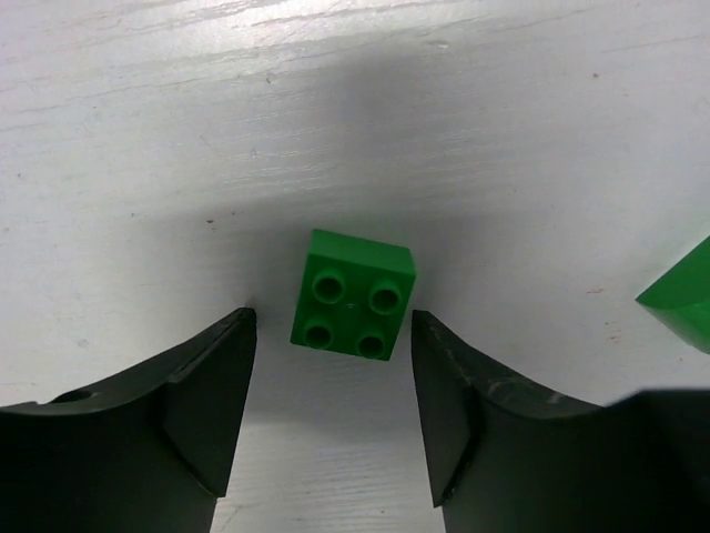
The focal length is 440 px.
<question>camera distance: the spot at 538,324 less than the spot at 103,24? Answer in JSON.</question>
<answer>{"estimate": false}</answer>
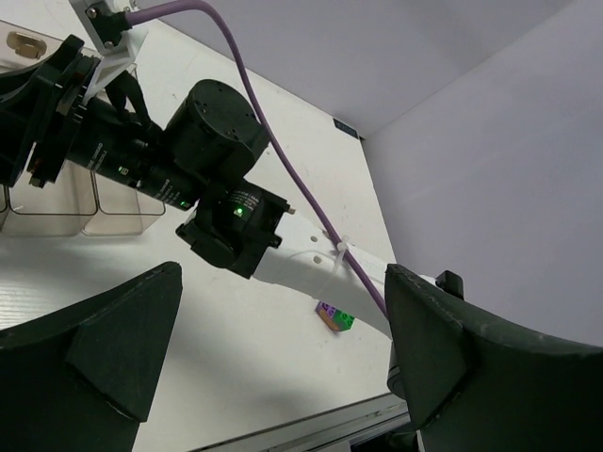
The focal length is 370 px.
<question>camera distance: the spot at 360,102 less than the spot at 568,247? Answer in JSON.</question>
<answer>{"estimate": false}</answer>
